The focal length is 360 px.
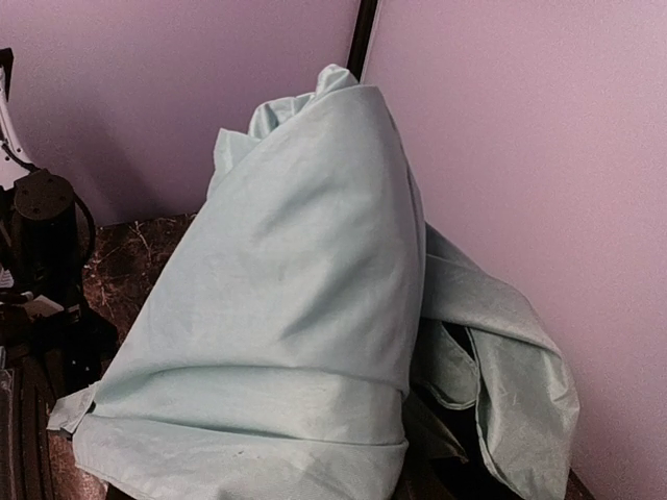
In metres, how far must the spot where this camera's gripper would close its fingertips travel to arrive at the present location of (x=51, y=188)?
0.296

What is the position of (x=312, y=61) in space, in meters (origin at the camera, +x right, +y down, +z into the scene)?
(-0.027, -0.452, 0.774)

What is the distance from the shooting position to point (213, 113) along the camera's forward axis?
0.739 m

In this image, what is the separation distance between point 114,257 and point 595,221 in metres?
0.844

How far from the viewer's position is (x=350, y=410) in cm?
6.1

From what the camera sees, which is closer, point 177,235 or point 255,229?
point 255,229

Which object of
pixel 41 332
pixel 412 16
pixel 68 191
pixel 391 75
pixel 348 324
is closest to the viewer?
pixel 348 324

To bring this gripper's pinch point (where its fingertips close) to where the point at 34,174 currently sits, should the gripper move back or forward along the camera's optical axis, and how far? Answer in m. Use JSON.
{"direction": "forward", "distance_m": 0.146}

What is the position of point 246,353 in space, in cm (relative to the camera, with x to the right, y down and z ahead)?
(-1.4, 1.9, 6.3)

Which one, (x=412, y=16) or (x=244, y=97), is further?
(x=244, y=97)

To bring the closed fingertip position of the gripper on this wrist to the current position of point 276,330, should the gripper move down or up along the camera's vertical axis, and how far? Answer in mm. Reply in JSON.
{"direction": "up", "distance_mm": 38}

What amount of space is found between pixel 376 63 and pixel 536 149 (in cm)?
45.8

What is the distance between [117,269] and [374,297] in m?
0.682

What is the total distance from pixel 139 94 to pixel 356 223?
753 mm

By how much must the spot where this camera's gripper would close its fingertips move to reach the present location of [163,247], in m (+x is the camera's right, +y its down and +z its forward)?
(-0.332, -0.059, 0.595)

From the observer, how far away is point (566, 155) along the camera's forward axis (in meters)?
0.435

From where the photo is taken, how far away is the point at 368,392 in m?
0.064

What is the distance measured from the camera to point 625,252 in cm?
37.4

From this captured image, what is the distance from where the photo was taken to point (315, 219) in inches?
2.59

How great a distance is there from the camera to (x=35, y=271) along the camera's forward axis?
23.6 cm

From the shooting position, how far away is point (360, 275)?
67mm

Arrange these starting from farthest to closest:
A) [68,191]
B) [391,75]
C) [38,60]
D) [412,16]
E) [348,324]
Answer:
1. [391,75]
2. [412,16]
3. [38,60]
4. [68,191]
5. [348,324]

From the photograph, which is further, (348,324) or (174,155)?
(174,155)

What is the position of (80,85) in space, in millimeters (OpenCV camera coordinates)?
(-485, -330, 548)

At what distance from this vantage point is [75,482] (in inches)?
12.08

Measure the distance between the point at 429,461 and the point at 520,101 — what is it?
585mm

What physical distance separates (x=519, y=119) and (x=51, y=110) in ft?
2.875
